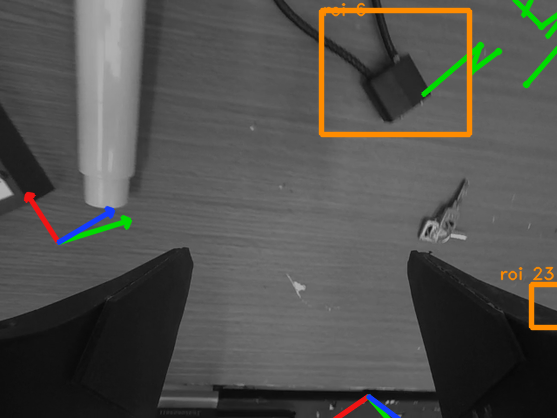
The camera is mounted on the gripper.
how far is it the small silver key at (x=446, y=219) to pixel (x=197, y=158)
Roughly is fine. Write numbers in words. One hundred ninety-three millimetres.
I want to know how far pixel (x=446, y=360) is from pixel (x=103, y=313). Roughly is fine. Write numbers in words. Ninety-three millimetres.
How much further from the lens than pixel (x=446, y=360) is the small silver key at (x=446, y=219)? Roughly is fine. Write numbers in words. One hundred eighty millimetres.
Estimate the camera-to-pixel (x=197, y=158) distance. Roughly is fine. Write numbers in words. Two hundred sixty millimetres.
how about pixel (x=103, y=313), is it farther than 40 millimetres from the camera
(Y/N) Y.
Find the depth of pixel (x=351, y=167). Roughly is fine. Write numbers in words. Two hundred seventy millimetres.
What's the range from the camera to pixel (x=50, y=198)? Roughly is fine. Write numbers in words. Two hundred sixty-two millimetres.
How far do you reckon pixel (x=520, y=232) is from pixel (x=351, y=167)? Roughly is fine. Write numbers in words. One hundred fifty-nine millimetres.
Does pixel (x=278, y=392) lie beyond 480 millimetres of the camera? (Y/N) N.
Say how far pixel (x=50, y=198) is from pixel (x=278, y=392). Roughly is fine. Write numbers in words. Two hundred thirty-eight millimetres.
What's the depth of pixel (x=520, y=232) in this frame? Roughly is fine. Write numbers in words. Two hundred ninety-seven millimetres.
